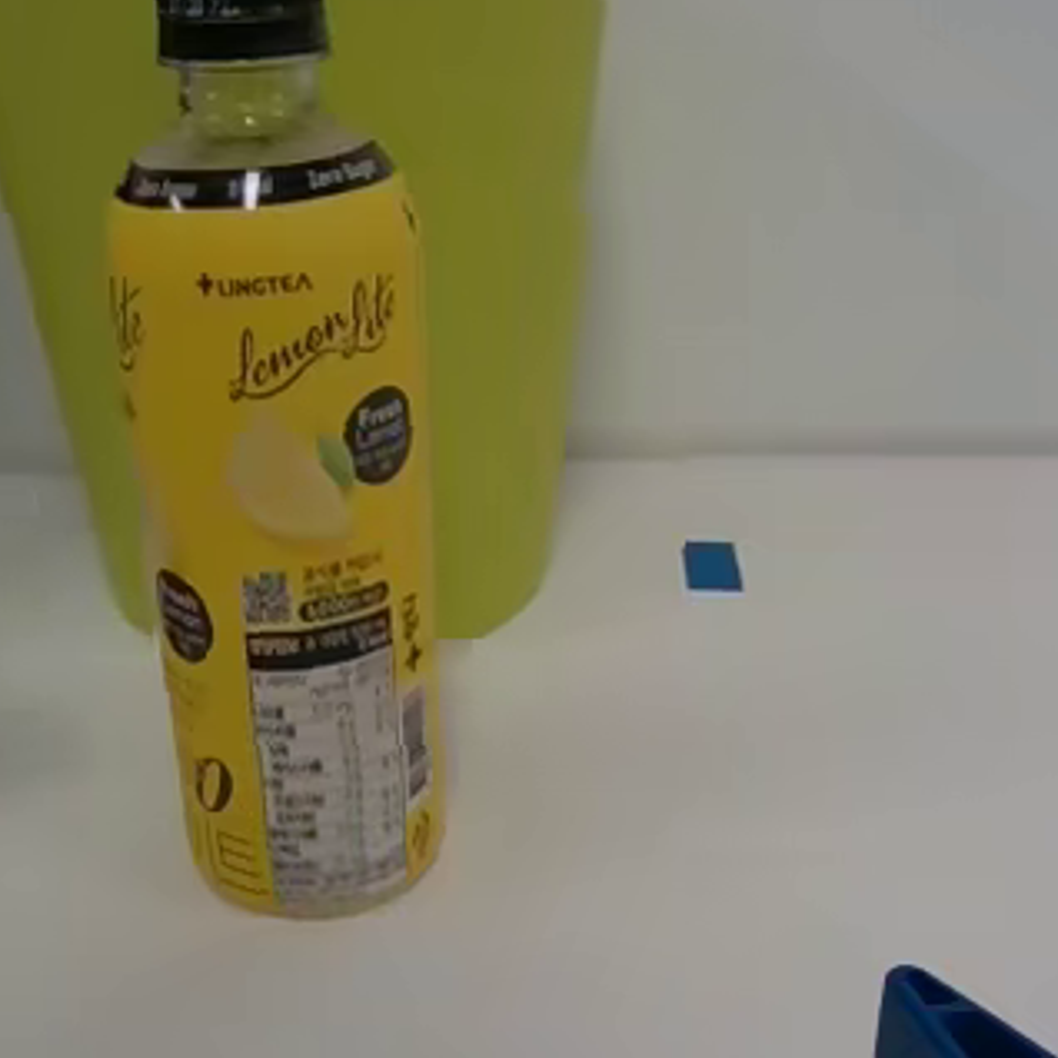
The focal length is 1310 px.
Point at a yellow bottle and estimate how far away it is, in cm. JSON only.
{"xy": [267, 317], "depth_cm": 23.6}
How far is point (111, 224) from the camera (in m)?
0.244
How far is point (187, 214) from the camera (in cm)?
23.3
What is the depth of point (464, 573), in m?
0.416
